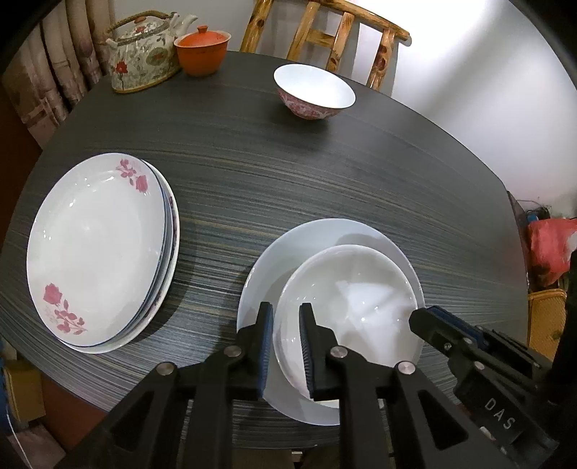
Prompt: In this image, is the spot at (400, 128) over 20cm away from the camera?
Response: yes

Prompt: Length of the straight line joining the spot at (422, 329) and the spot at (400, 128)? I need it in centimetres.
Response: The distance of the spot at (422, 329) from the spot at (400, 128) is about 37.2cm.

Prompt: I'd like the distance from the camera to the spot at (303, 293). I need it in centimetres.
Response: In camera coordinates, the spot at (303, 293) has a depth of 13.7cm.

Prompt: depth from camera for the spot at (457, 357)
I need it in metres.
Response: In this image, the depth of the spot at (457, 357) is roughly 0.080m.

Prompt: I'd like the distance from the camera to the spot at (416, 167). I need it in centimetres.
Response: The distance from the camera to the spot at (416, 167) is 30.0cm.

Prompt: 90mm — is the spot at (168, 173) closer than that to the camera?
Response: no

